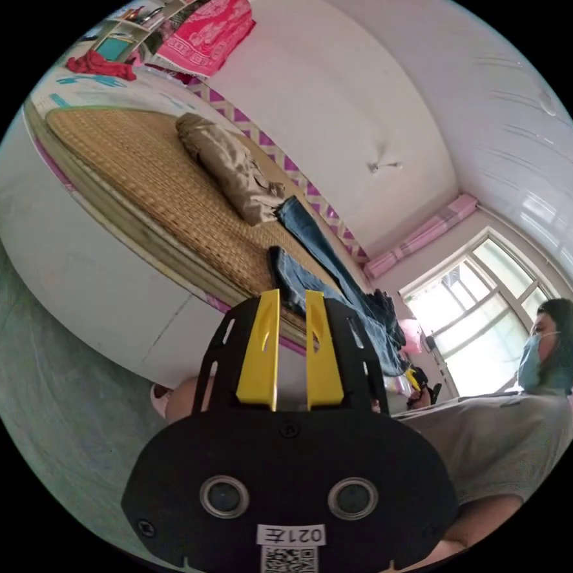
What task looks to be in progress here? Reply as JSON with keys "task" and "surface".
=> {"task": "handling or folding clothes", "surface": "woven mat on a raised bed platform"}
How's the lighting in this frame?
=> It's well lit by daylight, with the window blown out to near white.
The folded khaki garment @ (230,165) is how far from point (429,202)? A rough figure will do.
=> ~349 cm
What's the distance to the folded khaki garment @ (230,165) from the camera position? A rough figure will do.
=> ~38 cm
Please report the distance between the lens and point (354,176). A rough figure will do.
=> ~221 cm
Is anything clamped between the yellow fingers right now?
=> No, nothing between them
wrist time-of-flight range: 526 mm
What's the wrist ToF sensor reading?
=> The wrist time-of-flight sensor reads 526 mm.
